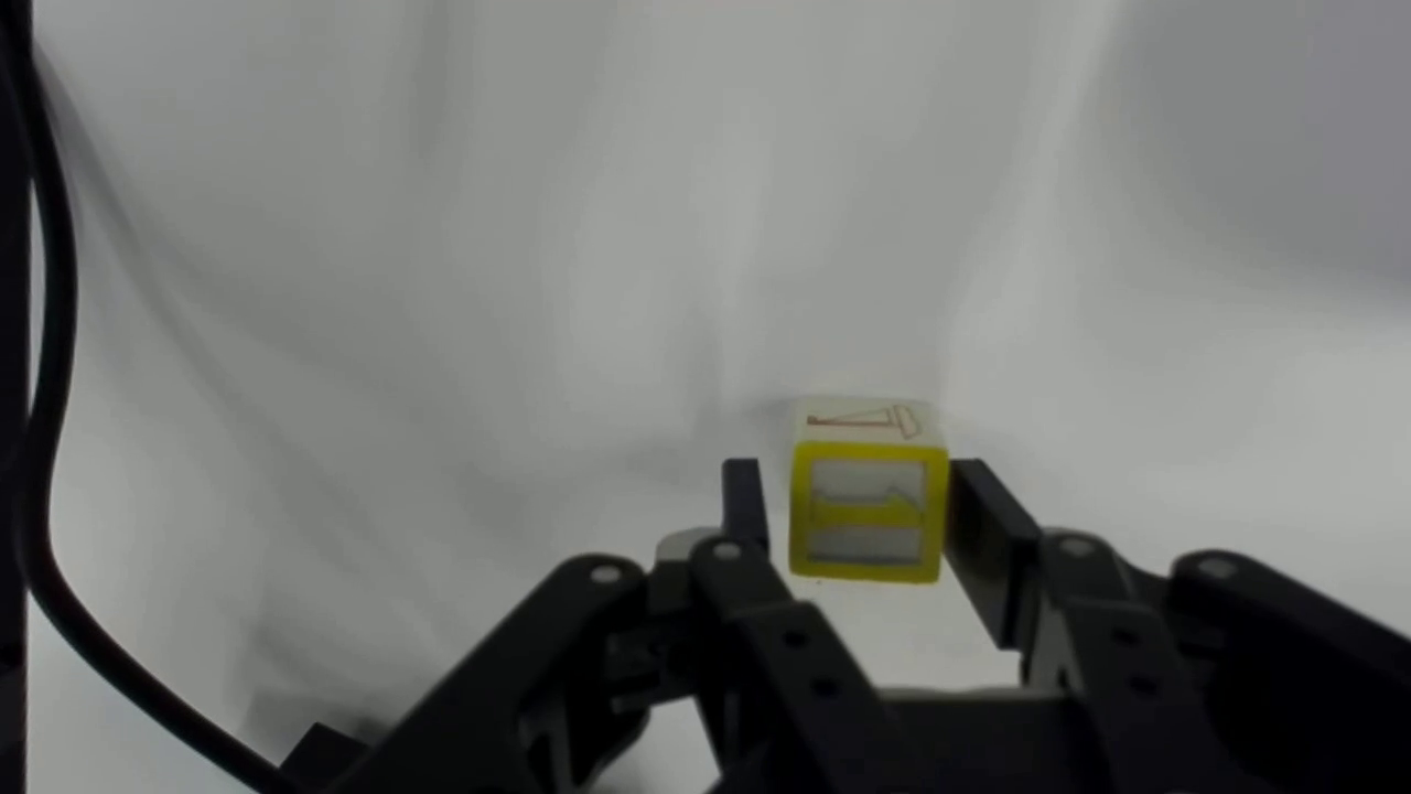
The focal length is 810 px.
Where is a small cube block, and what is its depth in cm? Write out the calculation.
Position in the image: (869, 513)
Edge pixels: (789, 484), (947, 495)
Size in the image = sqrt((947 - 789)^2 + (495 - 484)^2) = 158 px
Actual size ≈ 3.1 cm
Depth = focal length * actual size / size in the image = 810 * 3.1 / 158 = 15.9 cm
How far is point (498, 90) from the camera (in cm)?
17.3
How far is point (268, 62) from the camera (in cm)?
17.7
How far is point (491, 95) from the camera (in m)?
0.174
